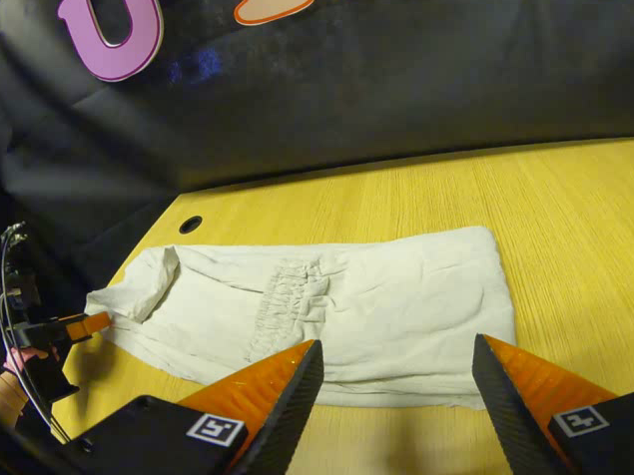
<question>Give me the depth of the desk near (630, 273).
A: 1.201 metres B: 0.688 metres C: 0.226 metres D: 0.394 metres</question>
<answer>C</answer>
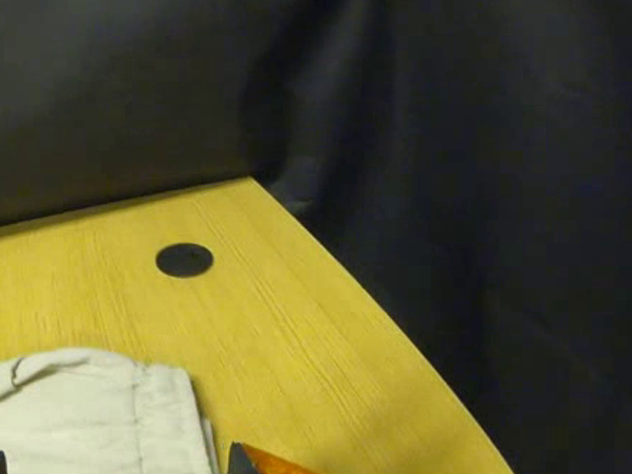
<question>Give me the depth of the spot at (425, 454).
A: 0.508 metres B: 0.289 metres</question>
<answer>B</answer>
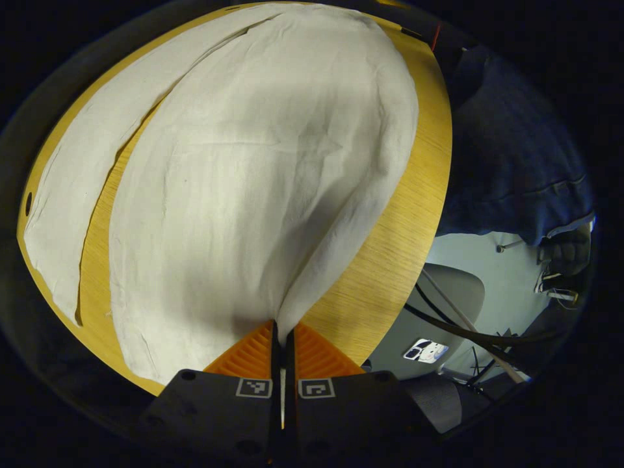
<question>Give me the depth of the wooden table near (396, 247).
A: 0.190 metres B: 0.136 metres C: 0.097 metres D: 0.069 metres</question>
<answer>B</answer>
